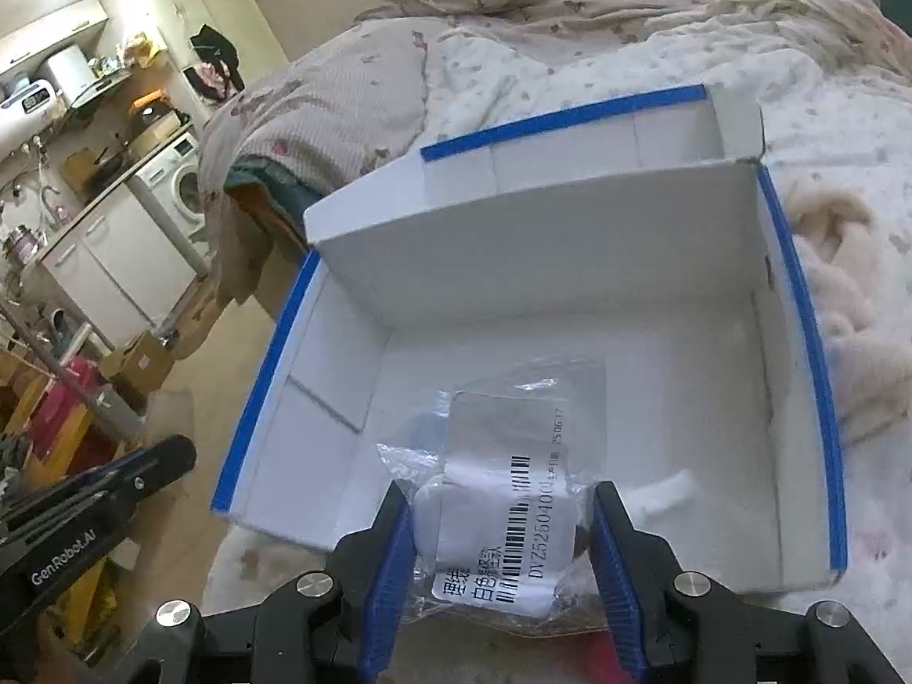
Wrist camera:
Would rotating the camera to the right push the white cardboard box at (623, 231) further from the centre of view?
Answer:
no
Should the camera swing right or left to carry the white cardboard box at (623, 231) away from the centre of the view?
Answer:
left
